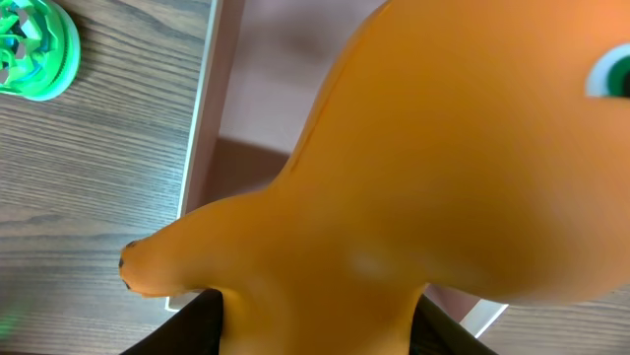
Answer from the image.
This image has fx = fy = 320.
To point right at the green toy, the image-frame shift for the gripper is up.
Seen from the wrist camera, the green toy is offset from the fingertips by 12.9 centimetres to the left.
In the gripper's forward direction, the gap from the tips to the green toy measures 9.0 centimetres.
